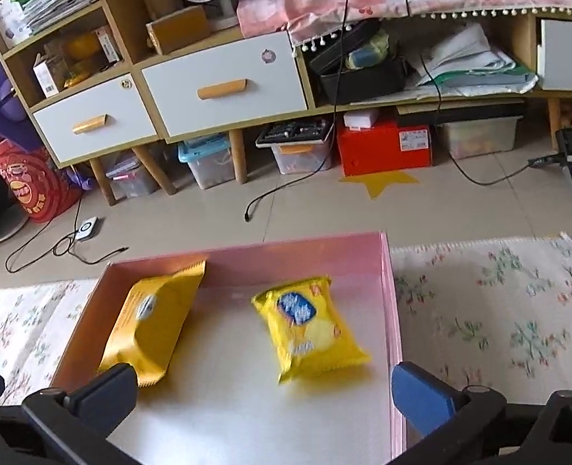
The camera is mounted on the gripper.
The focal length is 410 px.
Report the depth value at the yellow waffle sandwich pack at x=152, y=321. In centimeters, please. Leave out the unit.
29.5
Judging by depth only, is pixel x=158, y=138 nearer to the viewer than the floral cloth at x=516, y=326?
no
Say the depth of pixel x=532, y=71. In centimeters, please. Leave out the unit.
77.0
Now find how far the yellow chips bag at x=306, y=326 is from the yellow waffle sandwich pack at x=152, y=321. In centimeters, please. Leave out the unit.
11.7
